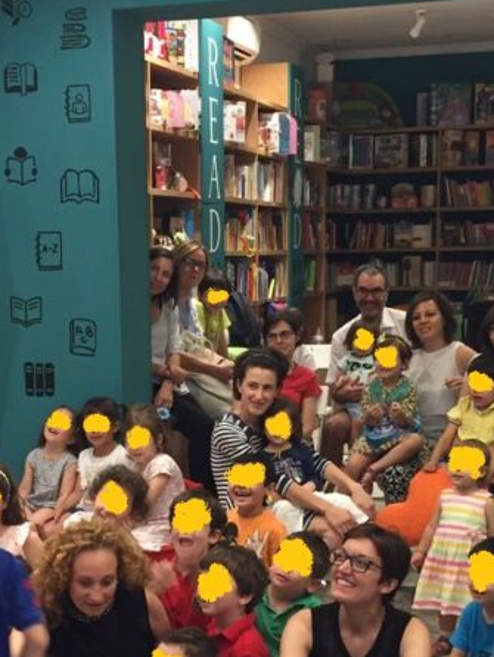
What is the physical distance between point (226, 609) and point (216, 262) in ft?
15.1

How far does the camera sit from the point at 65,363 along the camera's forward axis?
468 centimetres

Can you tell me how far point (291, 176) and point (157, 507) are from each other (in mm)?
5647

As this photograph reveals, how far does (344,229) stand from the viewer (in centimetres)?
1072

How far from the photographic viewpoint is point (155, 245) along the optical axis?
5689 millimetres

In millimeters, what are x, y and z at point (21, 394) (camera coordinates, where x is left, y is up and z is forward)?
(897, -260, 4732)

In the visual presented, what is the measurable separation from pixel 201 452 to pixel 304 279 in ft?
16.8

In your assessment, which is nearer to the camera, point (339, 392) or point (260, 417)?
point (260, 417)

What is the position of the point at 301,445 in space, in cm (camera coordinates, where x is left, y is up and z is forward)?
(-19, -42, 423)

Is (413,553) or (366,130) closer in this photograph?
(413,553)

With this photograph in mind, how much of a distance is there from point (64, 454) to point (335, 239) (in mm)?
6536

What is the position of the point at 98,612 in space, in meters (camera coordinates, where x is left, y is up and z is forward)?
(0.37, -0.69, 2.87)

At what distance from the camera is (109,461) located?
4.22 meters

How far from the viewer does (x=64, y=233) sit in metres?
4.66

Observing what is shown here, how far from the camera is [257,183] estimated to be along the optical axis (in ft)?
27.9

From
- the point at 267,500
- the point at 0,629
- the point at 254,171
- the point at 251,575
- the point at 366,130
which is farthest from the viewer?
the point at 366,130

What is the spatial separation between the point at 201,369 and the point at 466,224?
579cm

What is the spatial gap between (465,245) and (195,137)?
13.8ft

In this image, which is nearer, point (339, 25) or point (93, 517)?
point (93, 517)

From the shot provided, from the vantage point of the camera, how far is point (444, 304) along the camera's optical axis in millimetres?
5062

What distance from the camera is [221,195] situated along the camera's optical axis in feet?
24.2

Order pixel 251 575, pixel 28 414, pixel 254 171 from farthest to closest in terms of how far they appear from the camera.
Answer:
pixel 254 171, pixel 28 414, pixel 251 575

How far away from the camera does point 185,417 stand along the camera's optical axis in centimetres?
504
